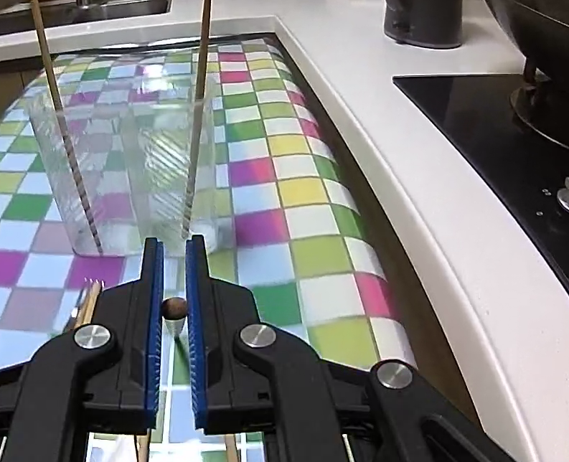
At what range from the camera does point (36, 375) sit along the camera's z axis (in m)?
0.064

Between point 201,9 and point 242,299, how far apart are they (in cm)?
99.3

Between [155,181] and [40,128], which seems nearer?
[40,128]

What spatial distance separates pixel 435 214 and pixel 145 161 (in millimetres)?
250

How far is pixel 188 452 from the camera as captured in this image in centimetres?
26.2

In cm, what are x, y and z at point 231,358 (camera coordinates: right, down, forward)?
(-0.9, 2.5, 8.3)

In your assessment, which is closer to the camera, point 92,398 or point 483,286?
point 92,398

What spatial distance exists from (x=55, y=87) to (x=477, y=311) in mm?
375

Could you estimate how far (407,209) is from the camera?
1.240 feet

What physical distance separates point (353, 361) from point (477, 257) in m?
0.124

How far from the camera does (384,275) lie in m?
0.405

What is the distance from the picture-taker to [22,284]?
13.87 inches

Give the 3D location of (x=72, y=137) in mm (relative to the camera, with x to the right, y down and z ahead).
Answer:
(-166, -71, 311)

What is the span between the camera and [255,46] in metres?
0.825

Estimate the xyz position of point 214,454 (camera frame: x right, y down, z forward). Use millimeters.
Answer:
(-36, 149, 263)

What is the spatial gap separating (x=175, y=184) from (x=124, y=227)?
0.222 feet

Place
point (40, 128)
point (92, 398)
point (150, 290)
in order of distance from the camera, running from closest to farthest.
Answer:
point (92, 398)
point (150, 290)
point (40, 128)

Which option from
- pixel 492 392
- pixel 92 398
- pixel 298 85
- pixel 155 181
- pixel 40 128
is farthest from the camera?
pixel 298 85

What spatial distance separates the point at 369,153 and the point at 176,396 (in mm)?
303

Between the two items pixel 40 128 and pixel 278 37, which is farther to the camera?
pixel 278 37

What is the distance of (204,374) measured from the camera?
0.079 metres

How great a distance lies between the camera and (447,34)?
707mm

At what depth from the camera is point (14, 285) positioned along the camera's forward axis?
0.350 m
